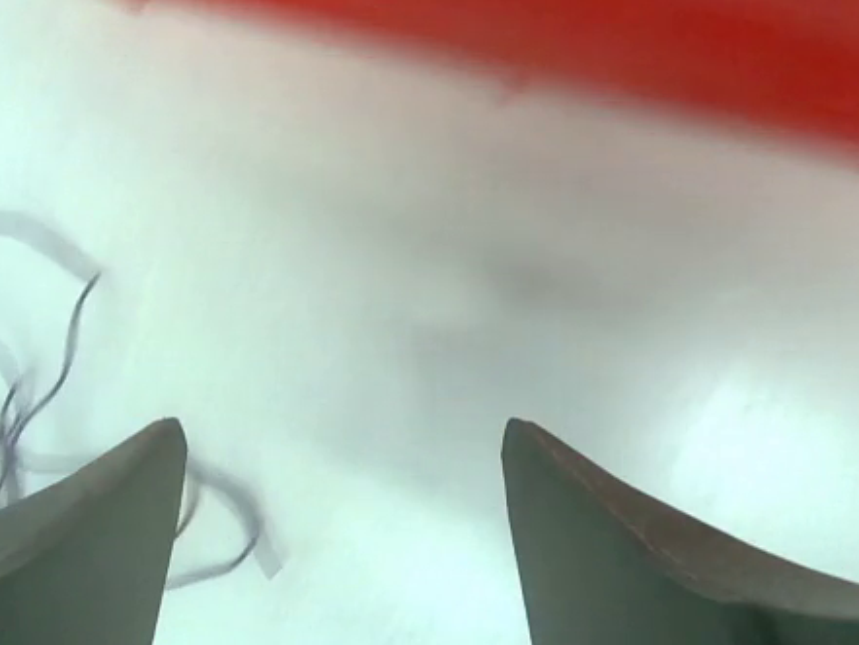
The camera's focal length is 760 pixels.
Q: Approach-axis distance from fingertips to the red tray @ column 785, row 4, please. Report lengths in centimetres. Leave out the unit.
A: 14.9
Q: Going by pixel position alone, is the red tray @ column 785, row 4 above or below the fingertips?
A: above
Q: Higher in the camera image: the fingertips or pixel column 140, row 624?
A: the fingertips
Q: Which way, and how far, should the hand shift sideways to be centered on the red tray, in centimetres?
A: right: 13.6
